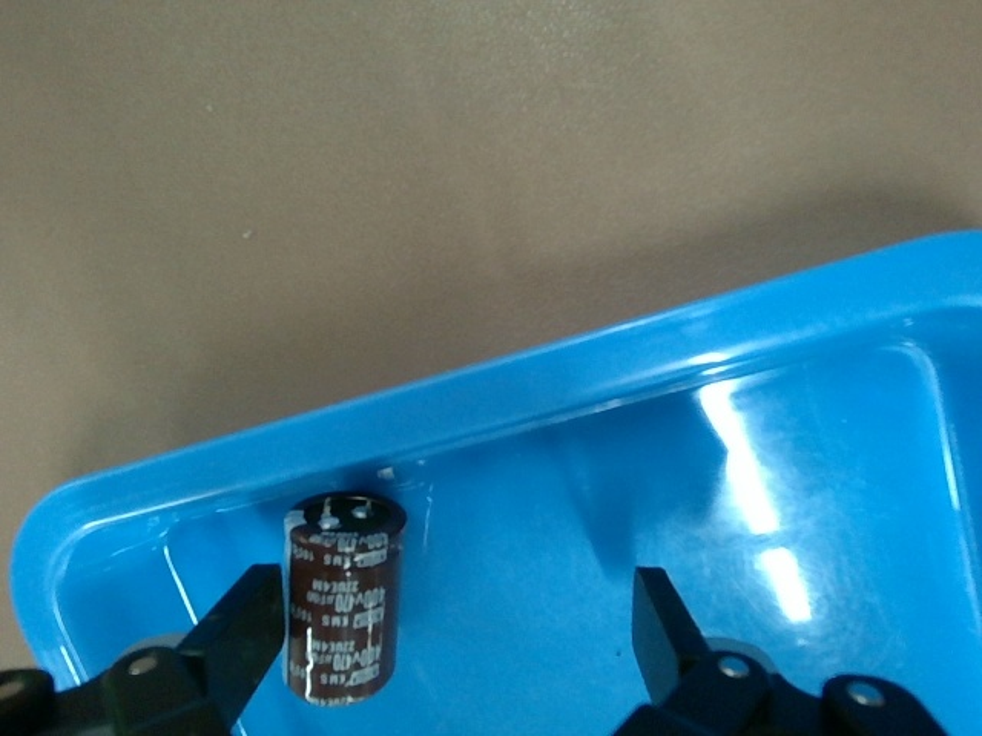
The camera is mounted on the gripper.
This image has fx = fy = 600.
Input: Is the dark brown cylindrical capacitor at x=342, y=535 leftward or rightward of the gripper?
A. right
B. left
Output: B.
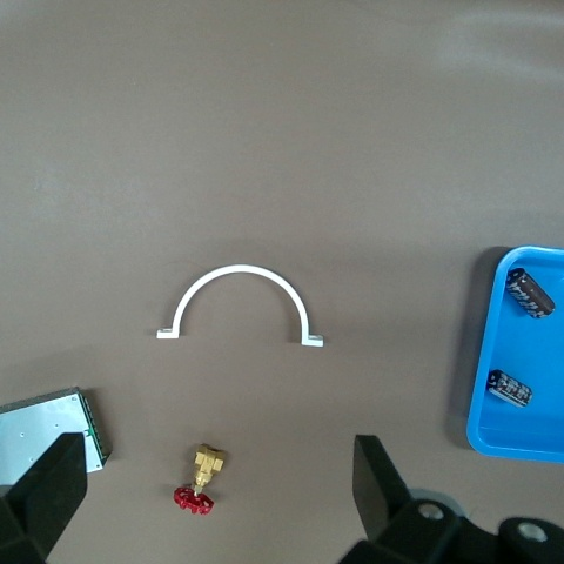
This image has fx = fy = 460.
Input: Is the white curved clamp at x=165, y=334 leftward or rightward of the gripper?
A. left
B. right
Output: A.
